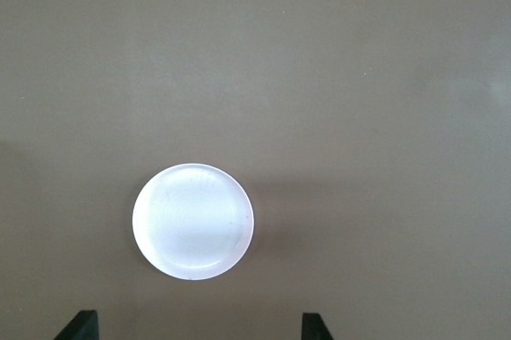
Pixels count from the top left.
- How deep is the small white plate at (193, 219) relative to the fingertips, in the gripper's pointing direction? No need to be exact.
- 38 centimeters
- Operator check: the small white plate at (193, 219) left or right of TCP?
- left
